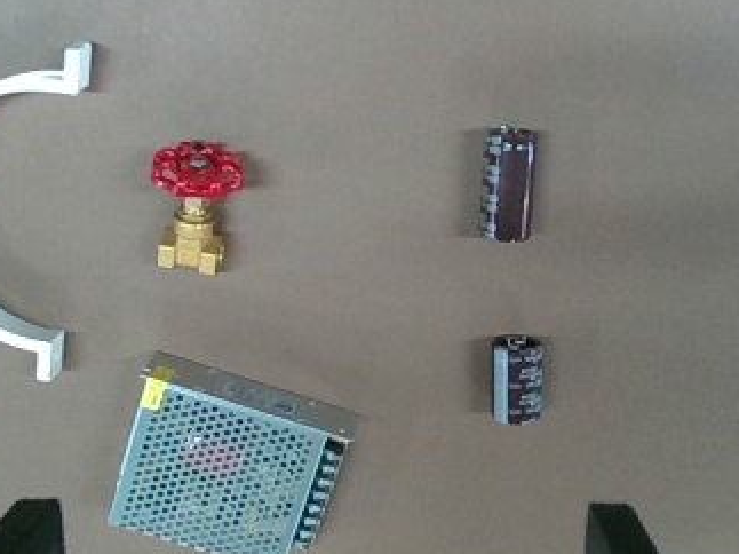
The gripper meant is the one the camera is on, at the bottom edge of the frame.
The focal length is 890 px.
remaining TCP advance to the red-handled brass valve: 12.9 in
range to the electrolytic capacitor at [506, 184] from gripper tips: 13.7 in
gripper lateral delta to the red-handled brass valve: 3.5 in to the left
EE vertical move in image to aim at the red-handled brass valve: up
